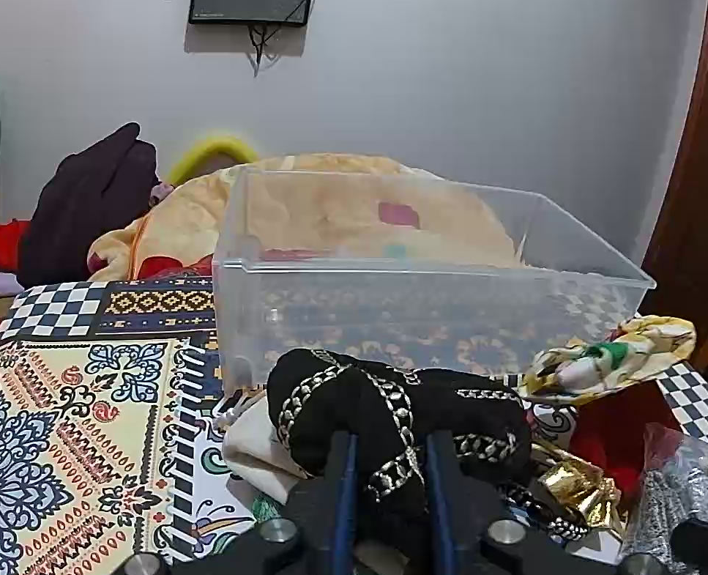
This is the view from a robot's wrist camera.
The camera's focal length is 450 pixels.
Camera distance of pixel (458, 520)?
8 cm.
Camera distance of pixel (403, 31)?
144 cm.
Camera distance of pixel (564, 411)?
17 cm.
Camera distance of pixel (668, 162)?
189 cm.
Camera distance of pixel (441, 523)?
8 cm.
